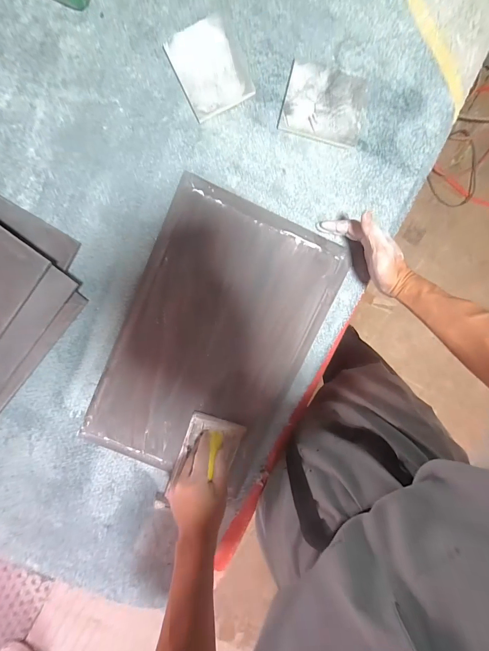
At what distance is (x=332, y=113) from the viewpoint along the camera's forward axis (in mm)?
474

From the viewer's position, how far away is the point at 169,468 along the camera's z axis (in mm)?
544

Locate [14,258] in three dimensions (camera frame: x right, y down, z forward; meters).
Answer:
(-0.333, -0.097, 0.438)

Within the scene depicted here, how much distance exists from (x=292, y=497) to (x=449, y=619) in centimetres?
27.0

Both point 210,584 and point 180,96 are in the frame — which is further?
point 180,96

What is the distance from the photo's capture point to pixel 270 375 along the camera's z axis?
1.718ft

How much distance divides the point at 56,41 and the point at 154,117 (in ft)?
0.591

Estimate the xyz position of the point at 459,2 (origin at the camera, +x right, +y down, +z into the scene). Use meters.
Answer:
(0.334, -0.501, 0.469)

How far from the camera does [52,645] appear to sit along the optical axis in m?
1.522

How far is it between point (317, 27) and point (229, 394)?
23.59 inches

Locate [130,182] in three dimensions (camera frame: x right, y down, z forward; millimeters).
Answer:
(-185, -232, 490)

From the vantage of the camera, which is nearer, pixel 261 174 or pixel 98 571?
pixel 261 174

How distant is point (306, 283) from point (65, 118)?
463 millimetres

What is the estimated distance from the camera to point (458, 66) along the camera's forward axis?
477mm

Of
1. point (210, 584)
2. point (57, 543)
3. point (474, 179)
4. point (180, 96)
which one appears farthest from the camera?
point (474, 179)

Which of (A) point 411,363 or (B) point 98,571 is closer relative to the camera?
(B) point 98,571

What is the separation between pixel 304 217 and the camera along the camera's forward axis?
506 millimetres

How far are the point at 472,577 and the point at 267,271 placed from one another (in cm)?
40.9

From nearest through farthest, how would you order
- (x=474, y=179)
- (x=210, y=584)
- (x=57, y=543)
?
1. (x=210, y=584)
2. (x=57, y=543)
3. (x=474, y=179)

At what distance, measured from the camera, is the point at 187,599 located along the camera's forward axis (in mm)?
390

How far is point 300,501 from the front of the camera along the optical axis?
0.419m

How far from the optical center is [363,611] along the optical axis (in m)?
0.215

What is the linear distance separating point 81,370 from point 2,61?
1.610 feet
